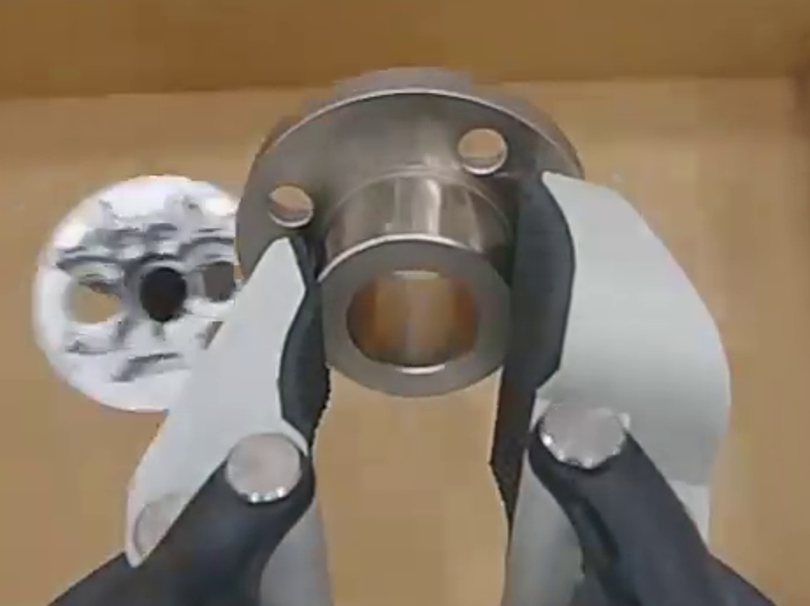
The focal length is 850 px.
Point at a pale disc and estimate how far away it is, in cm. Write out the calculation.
Location: (130, 311)
Edge pixels: (73, 389), (190, 178)
Apparent size = √((190 - 73)² + (389 - 178)²) = 241 px
Actual size ≈ 5.6 cm
Distance = focal length × actual size / apparent size = 850 × 5.6 / 241 = 19.8 cm
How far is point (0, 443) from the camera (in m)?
0.251
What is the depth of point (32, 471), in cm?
24.9
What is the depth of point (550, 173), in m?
0.125
